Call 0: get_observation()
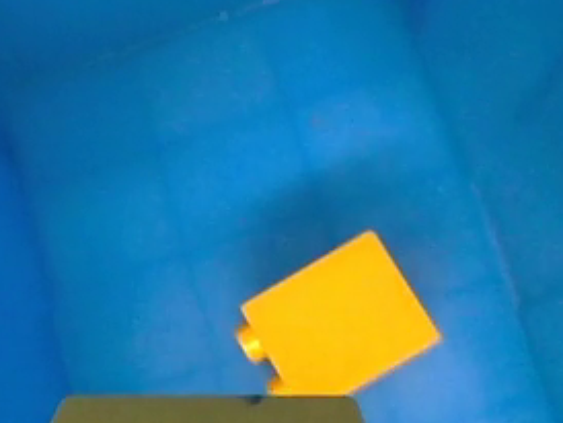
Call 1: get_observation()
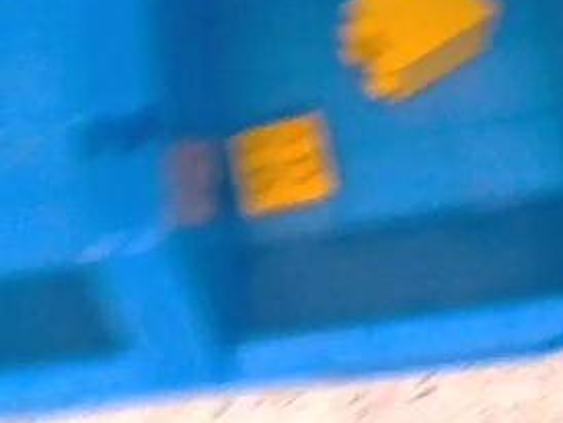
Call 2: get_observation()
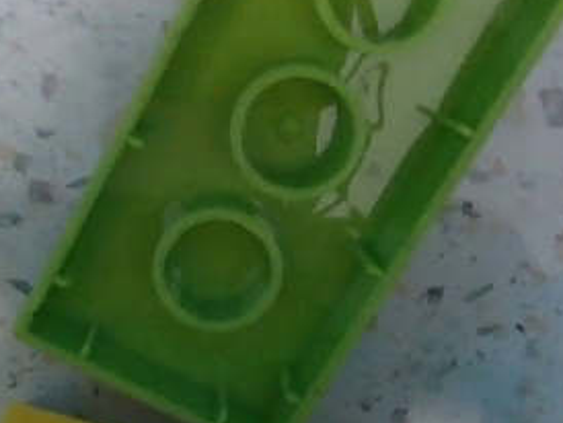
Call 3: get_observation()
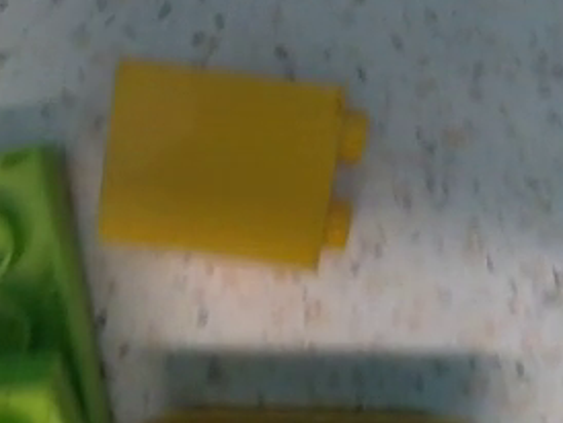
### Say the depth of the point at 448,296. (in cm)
15.2cm.

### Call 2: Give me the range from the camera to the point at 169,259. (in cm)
8.3cm.

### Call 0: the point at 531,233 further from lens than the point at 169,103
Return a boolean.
False

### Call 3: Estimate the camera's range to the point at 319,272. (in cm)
15.2cm.

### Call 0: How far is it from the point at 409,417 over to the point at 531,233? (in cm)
6.2cm.

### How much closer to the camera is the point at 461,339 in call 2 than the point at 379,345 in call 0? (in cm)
9.9cm.

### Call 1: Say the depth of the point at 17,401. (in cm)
25.1cm.

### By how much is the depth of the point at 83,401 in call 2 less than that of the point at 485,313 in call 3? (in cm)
5.6cm.

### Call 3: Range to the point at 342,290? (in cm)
15.2cm.

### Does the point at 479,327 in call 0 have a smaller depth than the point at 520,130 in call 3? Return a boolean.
False

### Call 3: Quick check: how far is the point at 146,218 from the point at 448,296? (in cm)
5.8cm.

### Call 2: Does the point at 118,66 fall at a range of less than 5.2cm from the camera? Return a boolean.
False

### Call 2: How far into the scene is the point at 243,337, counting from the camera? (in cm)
8.6cm.

